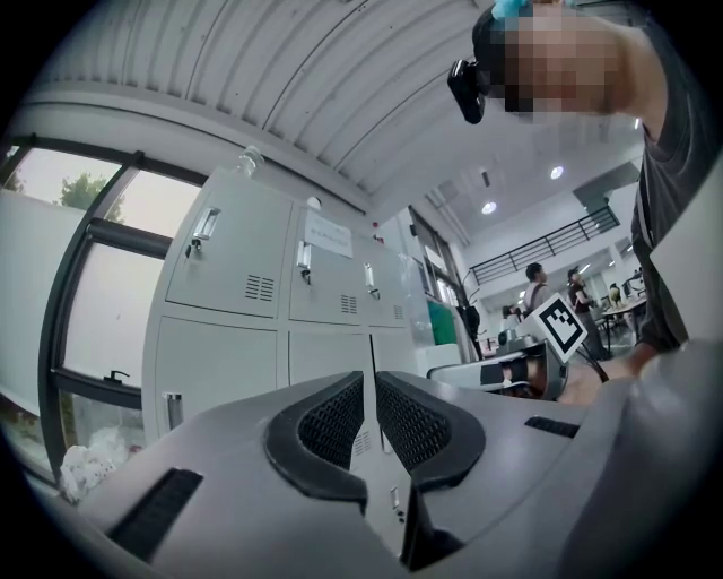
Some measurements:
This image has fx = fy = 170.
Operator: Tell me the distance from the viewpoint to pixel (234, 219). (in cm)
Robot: Looking through the camera, pixel (234, 219) is about 38.3 cm away.
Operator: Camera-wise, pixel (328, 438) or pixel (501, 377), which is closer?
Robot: Of pixel (328, 438) and pixel (501, 377), the shallower in depth is pixel (328, 438).
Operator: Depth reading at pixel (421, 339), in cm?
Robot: Pixel (421, 339) has a depth from the camera of 92.9 cm.
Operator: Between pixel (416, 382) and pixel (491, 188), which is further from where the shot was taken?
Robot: Out of pixel (491, 188) and pixel (416, 382), the one further from the camera is pixel (491, 188).
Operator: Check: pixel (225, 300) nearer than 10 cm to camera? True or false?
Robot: False.
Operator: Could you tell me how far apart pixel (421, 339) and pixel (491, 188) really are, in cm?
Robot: The distance of pixel (421, 339) from pixel (491, 188) is about 492.8 cm.
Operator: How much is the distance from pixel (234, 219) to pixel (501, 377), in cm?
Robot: As the crow flies, pixel (234, 219) to pixel (501, 377) is 62.2 cm.
